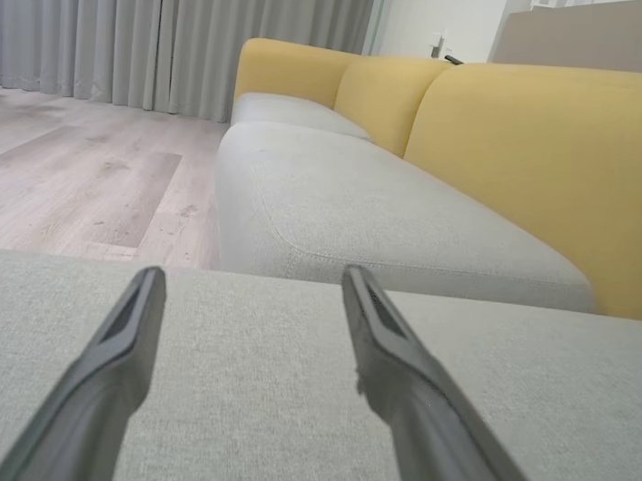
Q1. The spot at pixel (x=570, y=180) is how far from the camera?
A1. around 0.93 meters

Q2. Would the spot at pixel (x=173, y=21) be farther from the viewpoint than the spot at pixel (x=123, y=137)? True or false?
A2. true

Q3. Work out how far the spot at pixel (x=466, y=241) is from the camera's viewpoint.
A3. around 0.74 meters

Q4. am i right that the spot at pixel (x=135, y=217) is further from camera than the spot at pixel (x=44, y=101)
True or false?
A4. false

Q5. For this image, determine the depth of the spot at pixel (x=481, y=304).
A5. around 0.50 meters

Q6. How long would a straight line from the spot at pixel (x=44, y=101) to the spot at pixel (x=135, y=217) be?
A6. around 2.24 meters

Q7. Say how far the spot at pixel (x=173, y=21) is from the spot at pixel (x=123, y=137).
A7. around 1.39 meters

